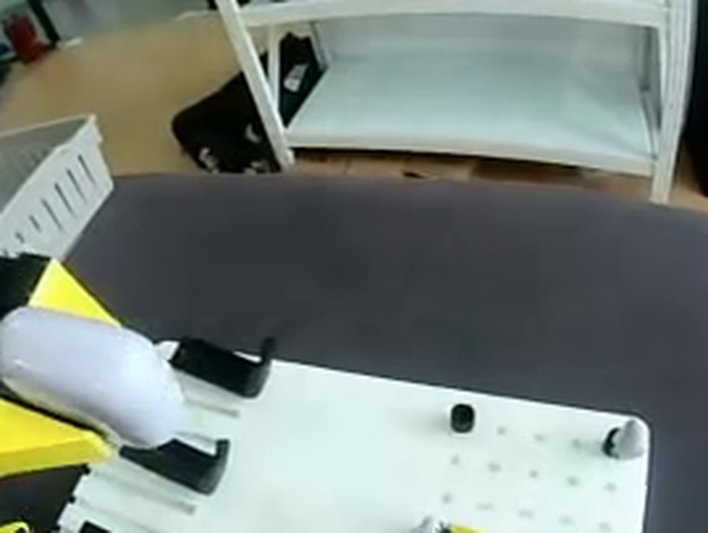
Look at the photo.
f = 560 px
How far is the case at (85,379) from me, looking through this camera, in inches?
4.5
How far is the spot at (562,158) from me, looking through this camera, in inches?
54.9
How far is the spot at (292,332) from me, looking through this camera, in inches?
13.2
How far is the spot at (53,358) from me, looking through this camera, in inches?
4.6
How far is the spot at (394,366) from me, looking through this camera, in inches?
12.0
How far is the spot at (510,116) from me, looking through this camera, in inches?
59.5
